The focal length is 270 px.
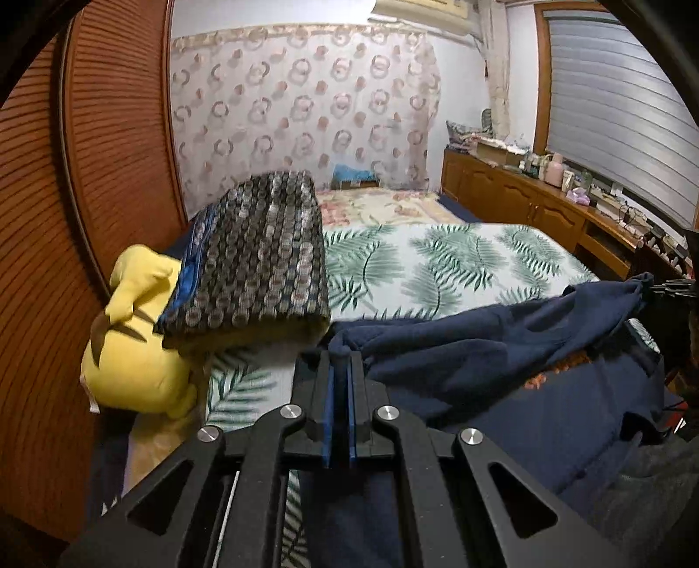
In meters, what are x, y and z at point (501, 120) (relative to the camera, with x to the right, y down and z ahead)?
(1.340, -1.480, 1.641)

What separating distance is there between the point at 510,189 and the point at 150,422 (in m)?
2.123

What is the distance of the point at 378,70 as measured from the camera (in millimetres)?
1580

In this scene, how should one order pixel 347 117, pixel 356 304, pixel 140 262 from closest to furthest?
pixel 356 304
pixel 140 262
pixel 347 117

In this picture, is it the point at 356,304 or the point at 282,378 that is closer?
the point at 282,378

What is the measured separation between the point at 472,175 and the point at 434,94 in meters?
0.802

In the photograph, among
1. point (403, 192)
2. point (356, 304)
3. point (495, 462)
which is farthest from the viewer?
point (403, 192)

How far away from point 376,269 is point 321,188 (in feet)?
6.373

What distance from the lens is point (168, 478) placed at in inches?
1.84

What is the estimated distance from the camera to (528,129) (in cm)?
148.6

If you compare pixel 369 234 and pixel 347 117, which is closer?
pixel 369 234

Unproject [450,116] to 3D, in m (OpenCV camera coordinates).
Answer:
(0.964, -1.608, 1.908)

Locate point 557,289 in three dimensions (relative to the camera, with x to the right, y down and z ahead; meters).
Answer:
(0.352, -0.010, 0.343)

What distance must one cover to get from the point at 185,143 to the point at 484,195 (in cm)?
238.2

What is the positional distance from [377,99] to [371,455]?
2.330m

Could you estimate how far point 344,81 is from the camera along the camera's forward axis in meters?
1.612

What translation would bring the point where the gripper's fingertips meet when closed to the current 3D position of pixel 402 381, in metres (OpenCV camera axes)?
(0.044, 0.029, 0.058)

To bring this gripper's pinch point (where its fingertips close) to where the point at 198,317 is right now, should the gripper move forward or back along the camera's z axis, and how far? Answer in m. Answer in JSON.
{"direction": "forward", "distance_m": 0.085}

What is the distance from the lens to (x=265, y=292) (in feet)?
0.772

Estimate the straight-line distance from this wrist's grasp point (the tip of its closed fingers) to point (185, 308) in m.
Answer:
0.171

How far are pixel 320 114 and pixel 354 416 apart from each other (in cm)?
221.2

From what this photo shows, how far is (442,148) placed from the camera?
209.1 centimetres

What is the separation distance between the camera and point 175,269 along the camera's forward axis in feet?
1.661

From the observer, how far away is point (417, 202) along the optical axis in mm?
1452

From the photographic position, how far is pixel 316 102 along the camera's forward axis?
5.527 ft

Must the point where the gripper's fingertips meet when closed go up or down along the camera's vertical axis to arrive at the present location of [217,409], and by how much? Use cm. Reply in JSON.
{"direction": "down", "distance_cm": 6.2}
